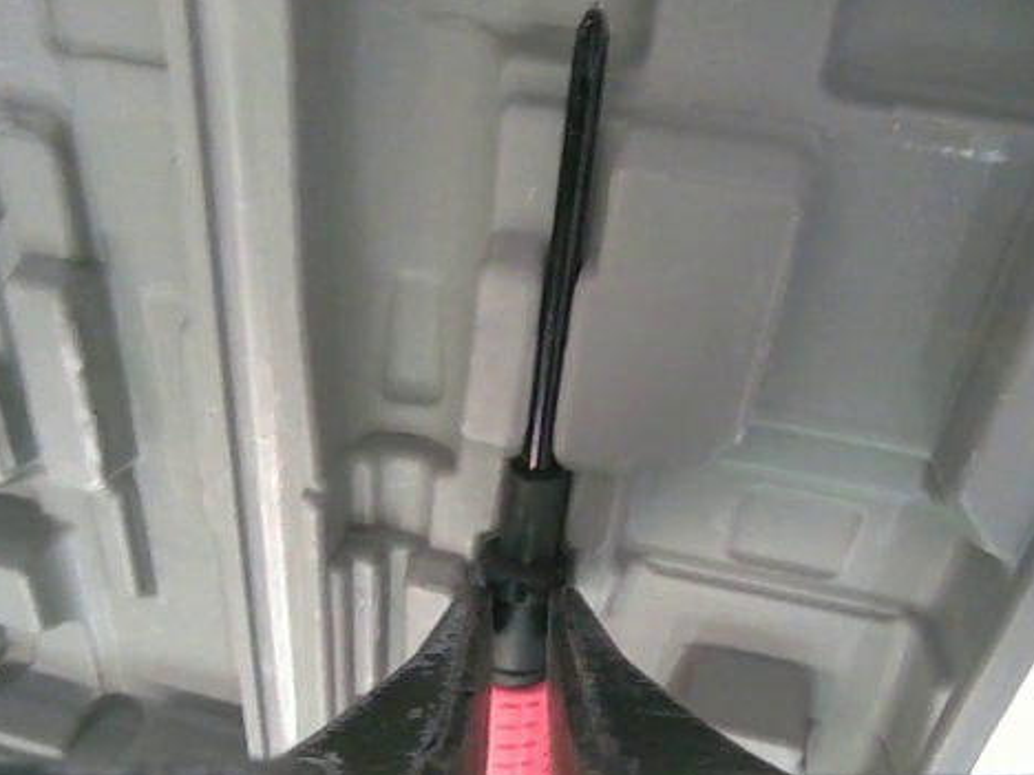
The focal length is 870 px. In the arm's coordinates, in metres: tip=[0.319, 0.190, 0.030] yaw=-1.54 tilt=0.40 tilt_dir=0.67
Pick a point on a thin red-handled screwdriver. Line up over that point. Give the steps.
Thin red-handled screwdriver: pixel (524, 559)
Where the gripper would land: (517, 602)
Offset right in the image ≈ 0.001 m
Offset up in the image ≈ 0.008 m
Image right, in the arm's axes = (cos(yaw), sin(yaw)) = (cos(-1.54), sin(-1.54)) = (0.031, -1.000)
Image up, in the arm's axes = (-sin(yaw), cos(yaw)) = (1.000, 0.031)
Move = offset right × image right + offset up × image up = 0.001 × (0.031, -1.000) + 0.008 × (1.000, 0.031) = (0.008, -0.001) m
Goal = tip + move = (0.319, 0.190) + (0.008, -0.001) = (0.327, 0.189) m
Distance to move = √(0.008² + (-0.001)²) = 0.008 m
Already lined up (within 0.02 m)? 0.008 < 0.02, so yes
